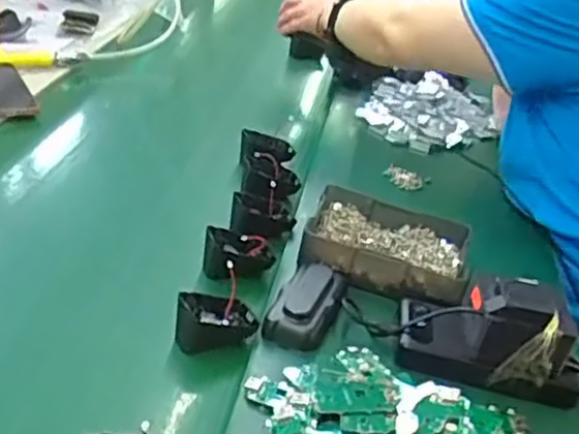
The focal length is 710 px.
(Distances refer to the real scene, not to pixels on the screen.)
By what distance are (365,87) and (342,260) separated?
2.034 ft

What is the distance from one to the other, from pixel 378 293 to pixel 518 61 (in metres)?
0.338

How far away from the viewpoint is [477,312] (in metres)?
0.588

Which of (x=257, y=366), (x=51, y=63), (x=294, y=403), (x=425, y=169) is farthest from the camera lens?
(x=51, y=63)

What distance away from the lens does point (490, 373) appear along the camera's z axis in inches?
23.50

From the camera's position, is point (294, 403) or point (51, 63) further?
point (51, 63)

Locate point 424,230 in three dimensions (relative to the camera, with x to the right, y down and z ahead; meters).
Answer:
(0.143, 0.015, 0.763)

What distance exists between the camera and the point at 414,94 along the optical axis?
1140 mm

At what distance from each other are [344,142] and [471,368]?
517 mm

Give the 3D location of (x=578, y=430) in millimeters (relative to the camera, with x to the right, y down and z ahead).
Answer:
(244, 180, 612)

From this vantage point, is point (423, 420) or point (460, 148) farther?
point (460, 148)

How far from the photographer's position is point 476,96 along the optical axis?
1229mm

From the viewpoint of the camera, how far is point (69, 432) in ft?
4.503

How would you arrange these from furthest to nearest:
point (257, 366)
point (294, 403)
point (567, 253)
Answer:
point (567, 253)
point (257, 366)
point (294, 403)

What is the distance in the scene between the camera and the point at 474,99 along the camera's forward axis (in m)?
1.215

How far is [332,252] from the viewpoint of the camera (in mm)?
689

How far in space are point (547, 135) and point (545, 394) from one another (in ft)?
1.207

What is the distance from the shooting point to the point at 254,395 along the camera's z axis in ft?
1.784

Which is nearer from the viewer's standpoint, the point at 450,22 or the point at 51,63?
the point at 450,22

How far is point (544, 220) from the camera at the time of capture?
2.812 ft

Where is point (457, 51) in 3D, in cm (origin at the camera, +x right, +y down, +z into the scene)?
(21.9, -21.6, 94.0)

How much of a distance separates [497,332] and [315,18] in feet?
2.220

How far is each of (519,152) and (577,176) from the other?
7.2cm
